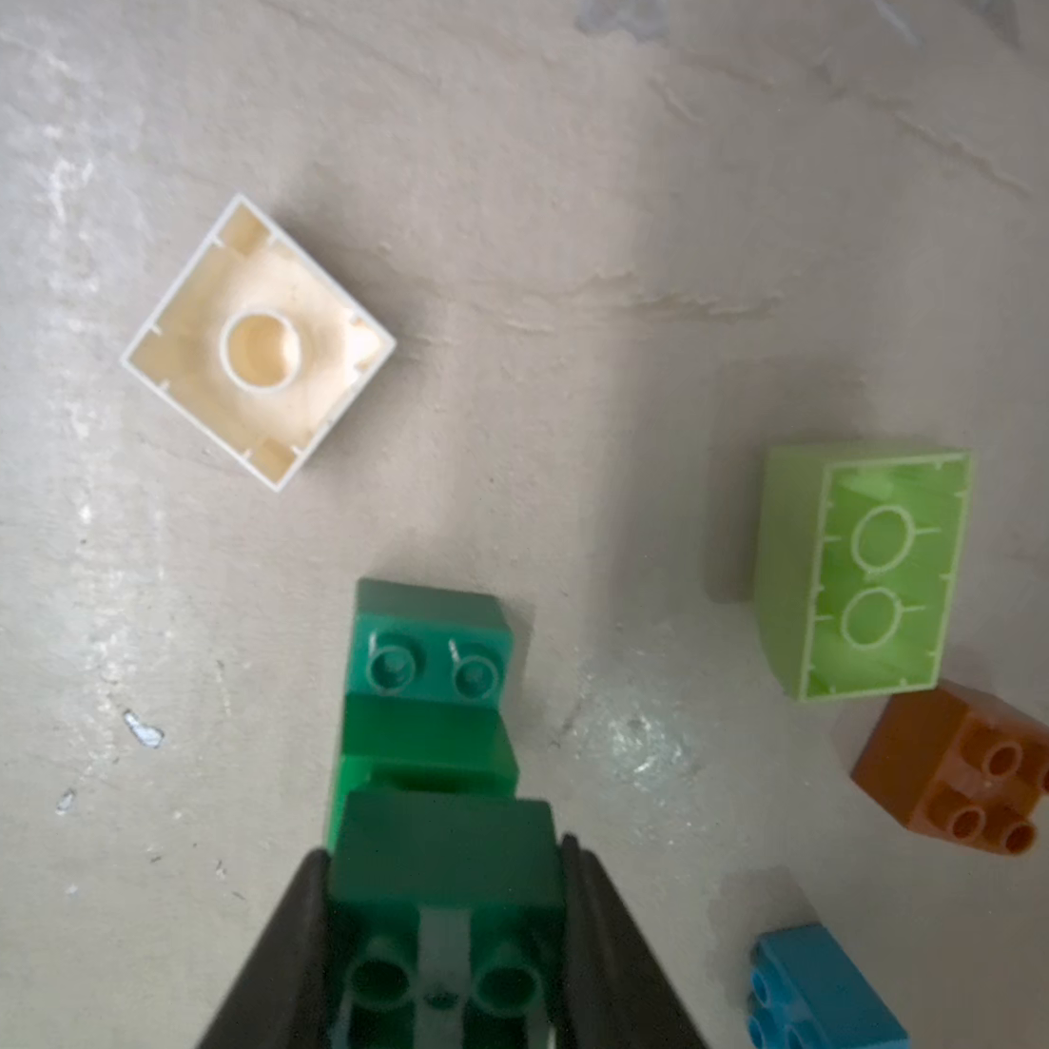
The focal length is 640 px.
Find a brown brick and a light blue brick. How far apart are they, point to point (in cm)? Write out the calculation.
Brown brick: pixel (966, 768), depth ≈ 15.0 cm
Light blue brick: pixel (820, 1026), depth ≈ 15.6 cm
Gap across the image ≈ 6.8 cm
Depth gap = 15.6 - 15.0 = 0.6 cm
Total distance = sqrt(gap across the image^2 + depth gap^2) = sqrt(6.8^2 + 0.6^2) = 6.8 cm
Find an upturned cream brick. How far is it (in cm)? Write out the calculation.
Pixel: (258, 342)
Edges: (193, 423), (321, 268)
Size in pixels = sqrt((321 - 193)^2 + (423 - 268)^2) = 201 px
Actual size ≈ 3.2 cm
Distance = focal length * actual size / size in pixels = 640 * 3.2 / 201 = 10.2 cm
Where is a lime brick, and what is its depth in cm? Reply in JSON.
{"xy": [864, 571], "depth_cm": 13.2}
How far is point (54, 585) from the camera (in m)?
0.131
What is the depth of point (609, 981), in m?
0.070
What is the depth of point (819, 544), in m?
0.125
